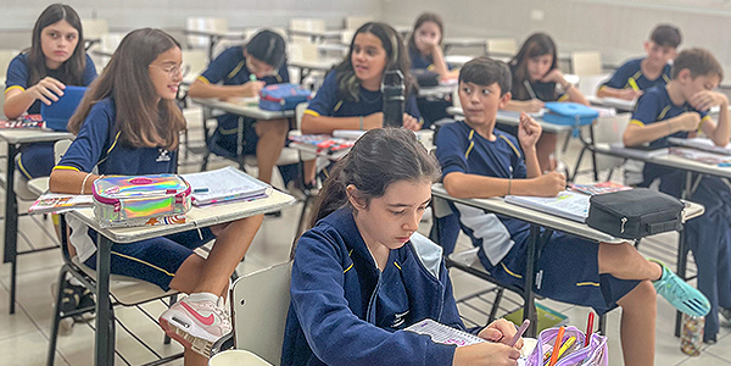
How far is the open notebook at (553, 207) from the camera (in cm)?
218.4
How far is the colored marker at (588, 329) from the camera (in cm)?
131.9
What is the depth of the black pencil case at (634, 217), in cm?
201.6
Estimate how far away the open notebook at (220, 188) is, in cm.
212.3
